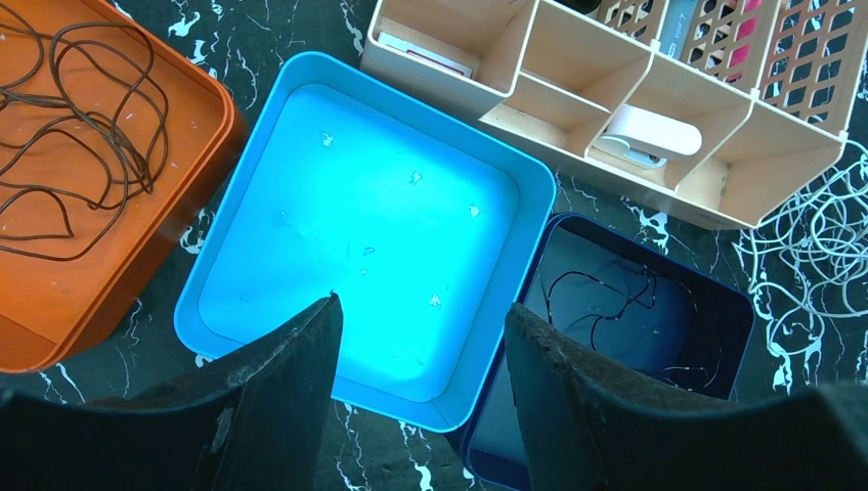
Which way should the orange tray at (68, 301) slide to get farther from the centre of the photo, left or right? Left.
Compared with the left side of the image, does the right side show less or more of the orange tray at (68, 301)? Less.
